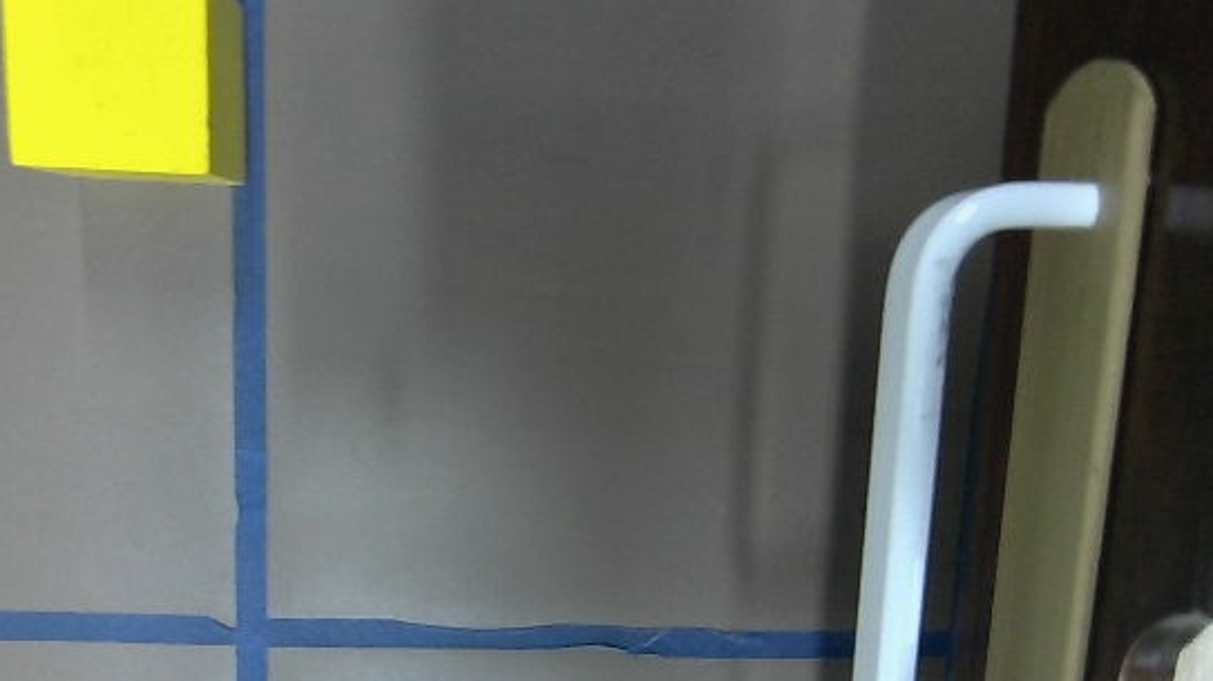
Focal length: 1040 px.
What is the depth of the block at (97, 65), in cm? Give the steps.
Actual size ≈ 6.1 cm
Edges: (5, 61), (241, 73)
Size in pixels = √((241 - 5)² + (73 - 61)²) = 236 px
Depth = focal length · actual size / size in pixels = 1040 · 6.1 / 236 = 26.9 cm
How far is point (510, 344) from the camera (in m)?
0.328
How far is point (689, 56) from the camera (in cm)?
31.6
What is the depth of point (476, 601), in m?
0.343
